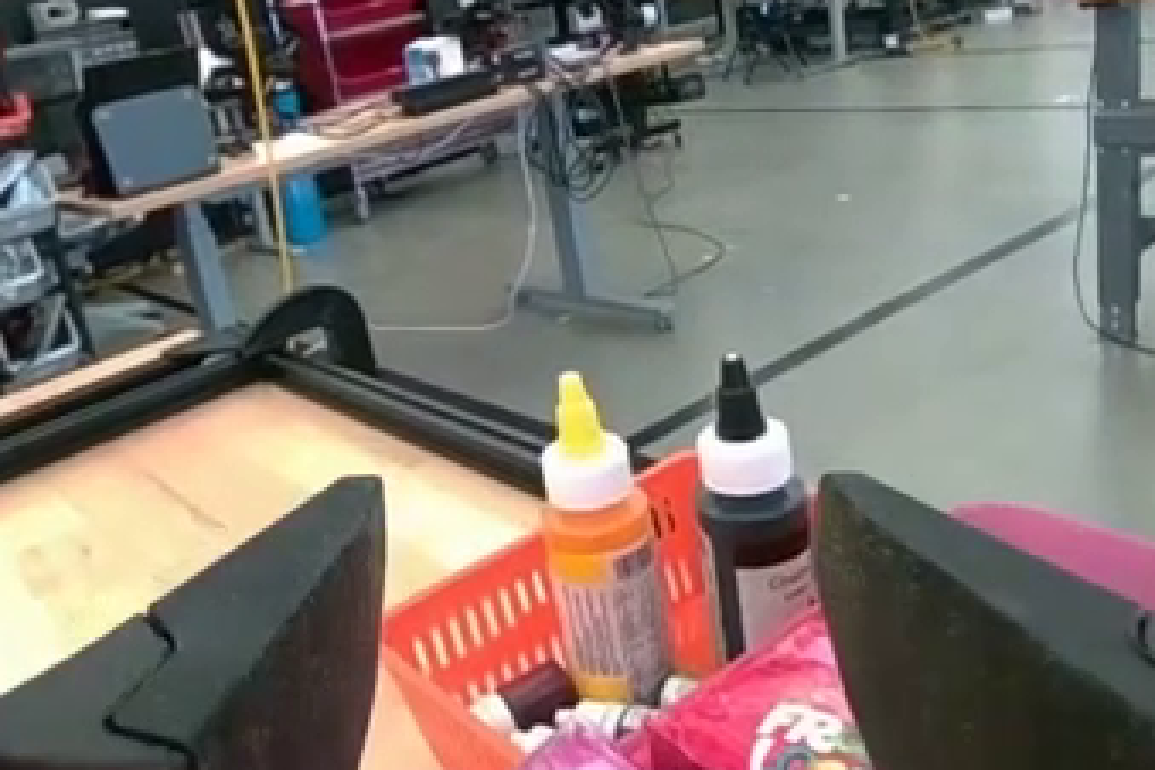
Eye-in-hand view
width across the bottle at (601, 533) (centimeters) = 3.4
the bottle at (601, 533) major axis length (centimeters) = 10.8
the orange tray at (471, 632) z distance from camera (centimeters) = 36.5
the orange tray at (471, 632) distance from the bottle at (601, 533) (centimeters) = 6.2
